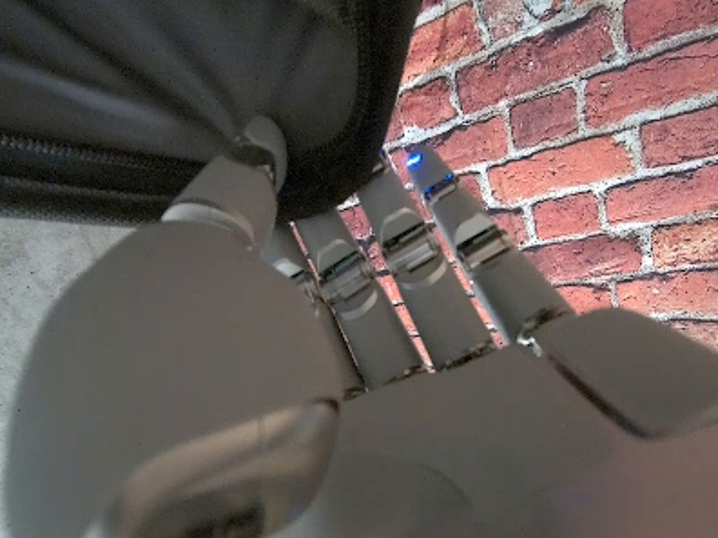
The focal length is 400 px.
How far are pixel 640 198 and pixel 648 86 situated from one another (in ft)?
0.428

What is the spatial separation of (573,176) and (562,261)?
123mm

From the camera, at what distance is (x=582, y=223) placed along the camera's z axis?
1.962 feet

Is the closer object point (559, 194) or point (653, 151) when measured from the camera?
point (653, 151)

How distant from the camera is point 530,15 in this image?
1.734 feet

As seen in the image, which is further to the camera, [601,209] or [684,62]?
[601,209]

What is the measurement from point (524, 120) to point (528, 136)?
2.2 centimetres

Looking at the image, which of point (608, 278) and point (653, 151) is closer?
point (653, 151)

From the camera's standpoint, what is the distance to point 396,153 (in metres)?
0.676

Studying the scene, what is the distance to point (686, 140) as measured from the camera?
0.510 meters

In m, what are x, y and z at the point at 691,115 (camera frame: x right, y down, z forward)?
(0.400, -0.170, 0.499)

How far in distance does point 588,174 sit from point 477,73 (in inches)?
7.94

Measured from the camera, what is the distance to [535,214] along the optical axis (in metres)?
0.621

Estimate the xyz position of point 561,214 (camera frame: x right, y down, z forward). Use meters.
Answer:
(0.299, -0.073, 0.607)

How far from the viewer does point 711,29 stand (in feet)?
1.519

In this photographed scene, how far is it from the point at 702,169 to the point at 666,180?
3.6cm

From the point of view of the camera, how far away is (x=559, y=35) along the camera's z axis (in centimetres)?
52.5

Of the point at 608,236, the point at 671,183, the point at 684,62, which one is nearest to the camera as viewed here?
the point at 684,62

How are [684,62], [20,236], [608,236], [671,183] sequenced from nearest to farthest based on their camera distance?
[684,62] → [671,183] → [608,236] → [20,236]

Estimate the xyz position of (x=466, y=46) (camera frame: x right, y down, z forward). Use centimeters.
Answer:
(14.9, -28.4, 56.9)

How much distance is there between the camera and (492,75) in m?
0.571

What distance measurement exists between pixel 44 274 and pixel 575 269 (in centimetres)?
100.0

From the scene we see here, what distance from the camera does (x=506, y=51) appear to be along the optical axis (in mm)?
553
